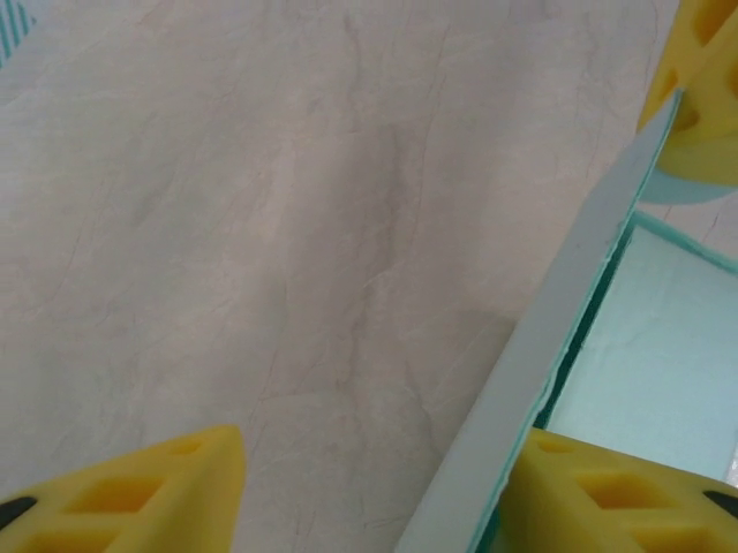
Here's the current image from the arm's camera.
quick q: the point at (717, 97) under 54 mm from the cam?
No.
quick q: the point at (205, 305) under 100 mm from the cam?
No.
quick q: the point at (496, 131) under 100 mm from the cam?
No.
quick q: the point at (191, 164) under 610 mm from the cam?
Yes.
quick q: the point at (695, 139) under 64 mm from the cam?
No.
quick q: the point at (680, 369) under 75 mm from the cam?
No.
